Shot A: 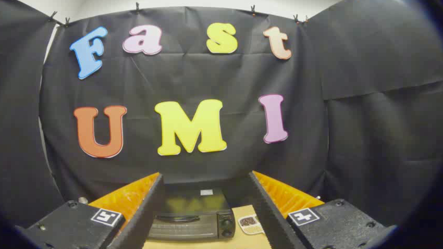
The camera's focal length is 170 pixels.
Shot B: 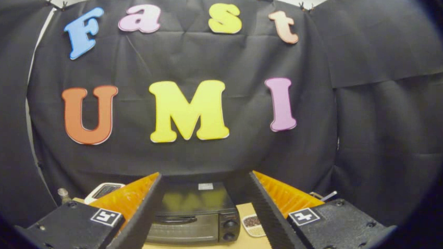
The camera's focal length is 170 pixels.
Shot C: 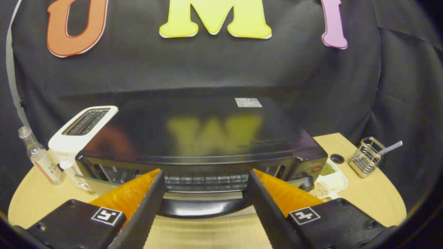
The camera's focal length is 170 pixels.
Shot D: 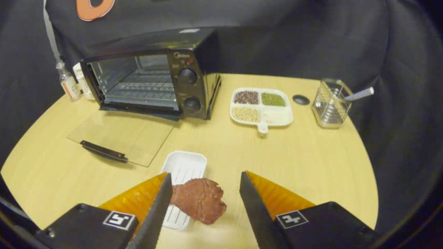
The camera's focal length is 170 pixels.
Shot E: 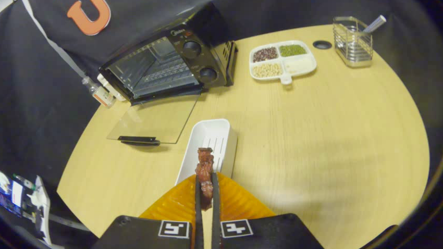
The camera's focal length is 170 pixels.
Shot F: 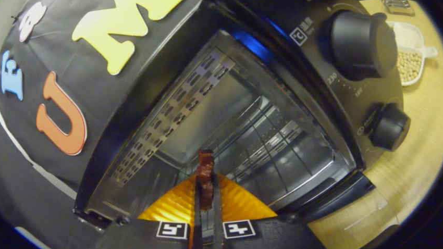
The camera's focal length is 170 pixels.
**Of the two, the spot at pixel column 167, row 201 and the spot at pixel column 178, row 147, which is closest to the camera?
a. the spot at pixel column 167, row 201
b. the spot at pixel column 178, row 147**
a. the spot at pixel column 167, row 201

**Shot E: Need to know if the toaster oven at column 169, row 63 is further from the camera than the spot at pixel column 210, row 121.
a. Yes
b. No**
a. Yes

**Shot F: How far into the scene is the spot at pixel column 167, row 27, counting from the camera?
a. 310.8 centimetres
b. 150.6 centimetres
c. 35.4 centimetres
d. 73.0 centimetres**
c. 35.4 centimetres

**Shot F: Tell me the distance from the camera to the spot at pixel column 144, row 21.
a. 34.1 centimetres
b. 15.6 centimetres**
a. 34.1 centimetres

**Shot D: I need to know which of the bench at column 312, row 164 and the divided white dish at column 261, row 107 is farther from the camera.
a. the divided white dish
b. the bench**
a. the divided white dish

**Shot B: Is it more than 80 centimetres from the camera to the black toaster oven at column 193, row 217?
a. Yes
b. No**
b. No

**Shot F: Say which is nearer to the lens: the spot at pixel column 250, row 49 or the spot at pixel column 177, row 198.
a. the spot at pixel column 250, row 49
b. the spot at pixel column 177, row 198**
a. the spot at pixel column 250, row 49

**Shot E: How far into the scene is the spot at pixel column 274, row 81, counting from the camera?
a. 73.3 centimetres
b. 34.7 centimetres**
b. 34.7 centimetres

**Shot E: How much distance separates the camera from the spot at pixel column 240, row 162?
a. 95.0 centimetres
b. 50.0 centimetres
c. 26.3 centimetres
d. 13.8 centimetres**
c. 26.3 centimetres

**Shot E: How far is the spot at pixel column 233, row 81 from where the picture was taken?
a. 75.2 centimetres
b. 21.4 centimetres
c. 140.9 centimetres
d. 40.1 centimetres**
d. 40.1 centimetres

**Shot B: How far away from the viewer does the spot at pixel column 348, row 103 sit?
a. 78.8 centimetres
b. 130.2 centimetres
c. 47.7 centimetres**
a. 78.8 centimetres

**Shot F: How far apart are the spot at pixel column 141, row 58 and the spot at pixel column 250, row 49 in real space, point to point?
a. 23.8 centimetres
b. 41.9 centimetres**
b. 41.9 centimetres

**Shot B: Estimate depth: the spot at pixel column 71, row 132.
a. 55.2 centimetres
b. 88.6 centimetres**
a. 55.2 centimetres

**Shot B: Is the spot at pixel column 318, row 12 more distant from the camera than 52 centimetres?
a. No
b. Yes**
b. Yes

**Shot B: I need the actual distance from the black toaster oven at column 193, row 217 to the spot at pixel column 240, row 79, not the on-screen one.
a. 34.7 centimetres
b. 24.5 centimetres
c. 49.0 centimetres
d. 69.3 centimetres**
d. 69.3 centimetres

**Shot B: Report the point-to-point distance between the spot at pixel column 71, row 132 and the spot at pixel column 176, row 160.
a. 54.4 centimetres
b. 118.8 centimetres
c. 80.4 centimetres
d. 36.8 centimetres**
a. 54.4 centimetres

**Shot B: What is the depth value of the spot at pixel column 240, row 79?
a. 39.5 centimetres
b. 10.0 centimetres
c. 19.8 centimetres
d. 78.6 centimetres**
d. 78.6 centimetres

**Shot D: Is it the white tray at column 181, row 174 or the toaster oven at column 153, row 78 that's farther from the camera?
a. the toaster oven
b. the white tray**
a. the toaster oven

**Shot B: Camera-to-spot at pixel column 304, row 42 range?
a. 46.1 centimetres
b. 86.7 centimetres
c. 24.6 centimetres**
b. 86.7 centimetres

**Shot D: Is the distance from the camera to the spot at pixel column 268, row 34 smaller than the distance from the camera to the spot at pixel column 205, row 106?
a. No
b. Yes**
a. No

